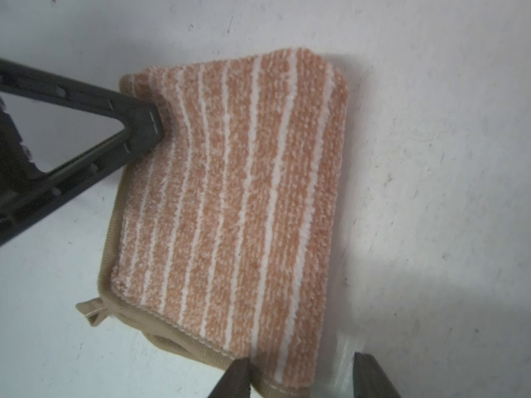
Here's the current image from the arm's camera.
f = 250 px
Is the fingertip distance to the dishcloth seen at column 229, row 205 shorter than 10 centimeters? -> yes
